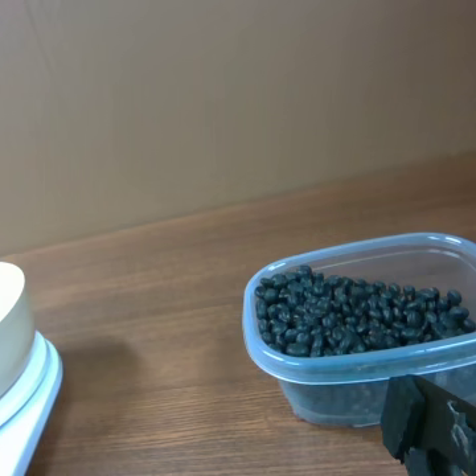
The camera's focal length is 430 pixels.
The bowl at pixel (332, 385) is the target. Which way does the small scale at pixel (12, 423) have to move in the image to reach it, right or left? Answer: right
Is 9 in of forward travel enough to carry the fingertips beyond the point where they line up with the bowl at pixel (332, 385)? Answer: yes
